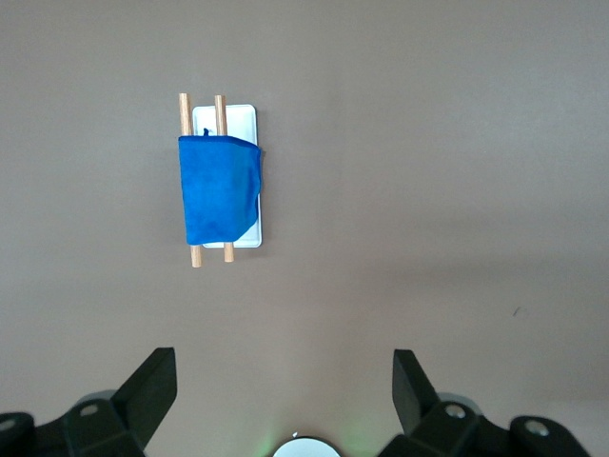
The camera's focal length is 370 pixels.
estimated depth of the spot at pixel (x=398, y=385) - 144 mm
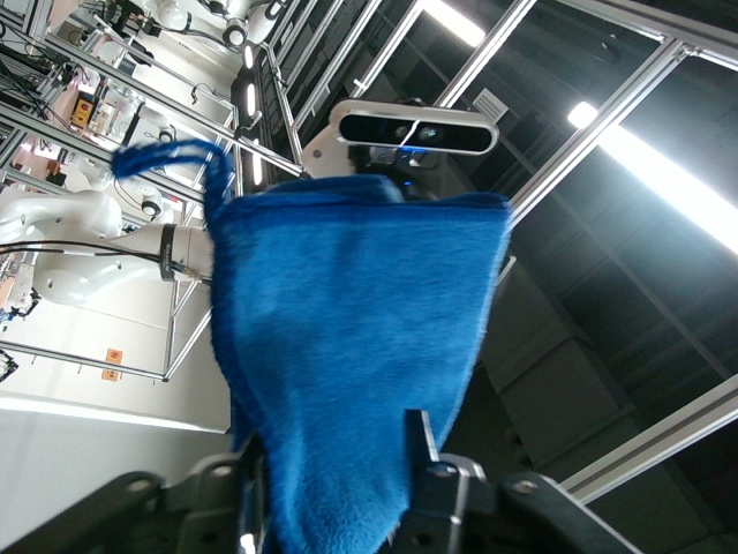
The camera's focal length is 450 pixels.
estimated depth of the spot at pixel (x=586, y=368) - 2308 mm
